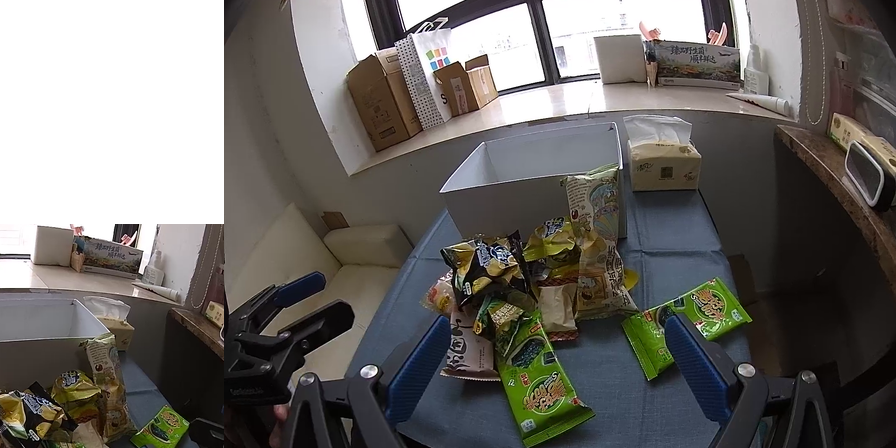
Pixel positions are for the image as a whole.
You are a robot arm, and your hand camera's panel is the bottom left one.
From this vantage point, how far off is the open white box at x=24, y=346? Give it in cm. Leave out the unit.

33.0

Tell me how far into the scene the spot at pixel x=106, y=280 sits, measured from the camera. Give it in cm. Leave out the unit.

86.1

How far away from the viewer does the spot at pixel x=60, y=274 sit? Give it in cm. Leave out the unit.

77.0

